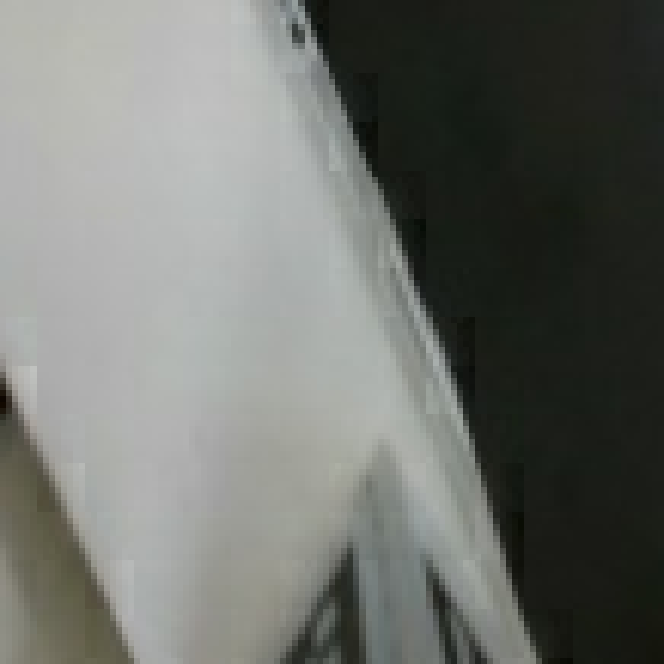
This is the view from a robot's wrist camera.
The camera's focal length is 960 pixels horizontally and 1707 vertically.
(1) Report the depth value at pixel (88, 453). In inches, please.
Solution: 3.4 inches
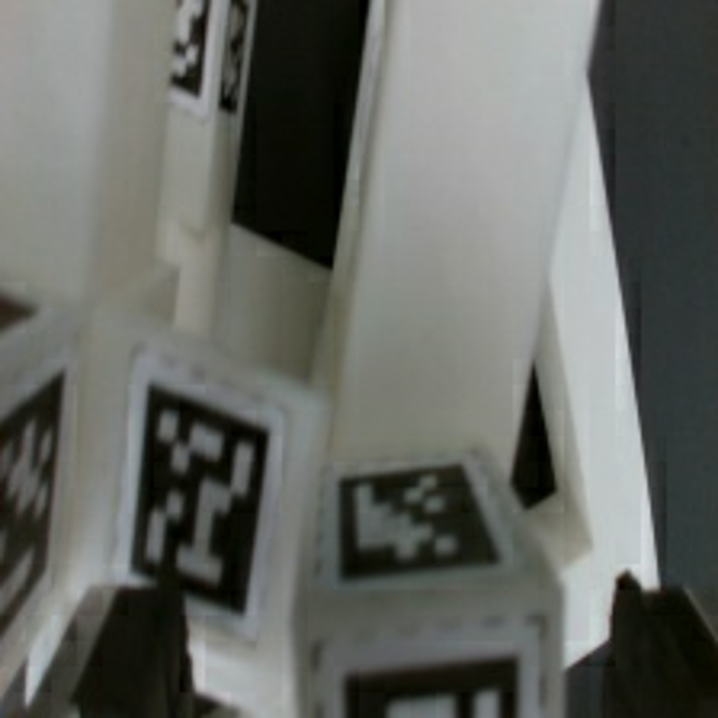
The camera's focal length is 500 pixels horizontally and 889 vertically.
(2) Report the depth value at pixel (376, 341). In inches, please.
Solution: 3.3 inches
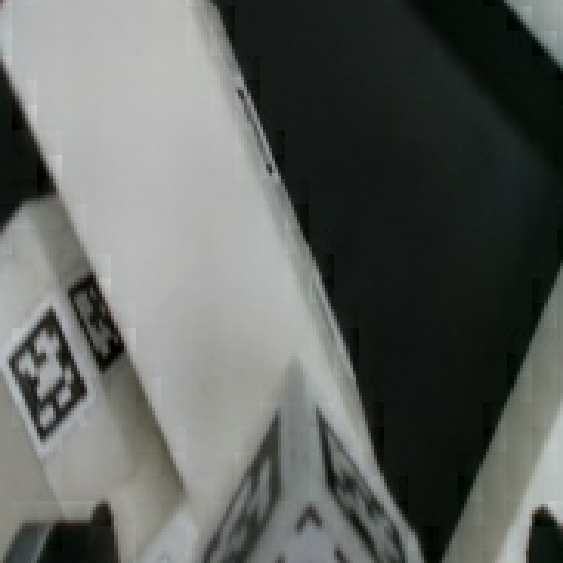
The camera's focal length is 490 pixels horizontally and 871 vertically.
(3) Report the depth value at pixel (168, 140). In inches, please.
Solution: 3.4 inches
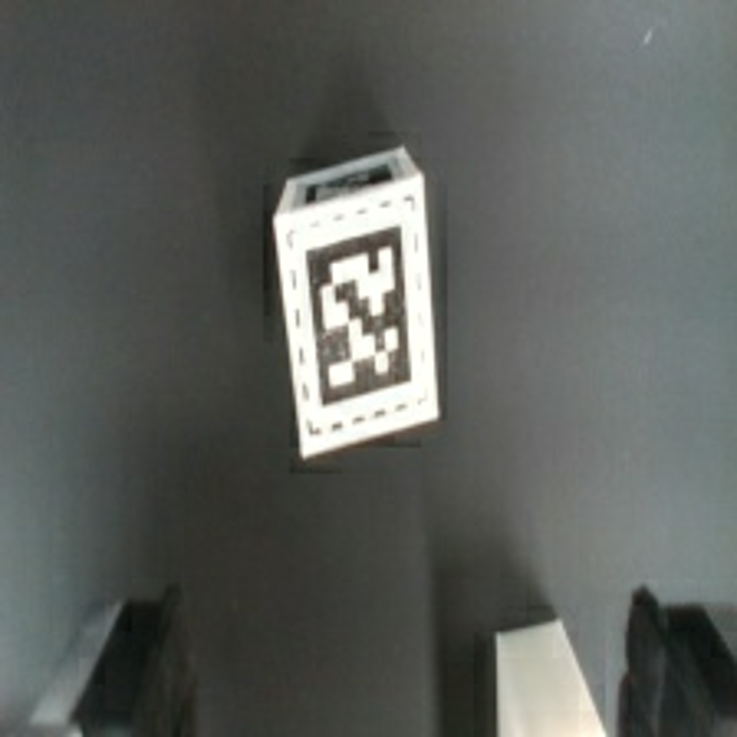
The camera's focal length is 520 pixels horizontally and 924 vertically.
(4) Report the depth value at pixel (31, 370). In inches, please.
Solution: 5.3 inches
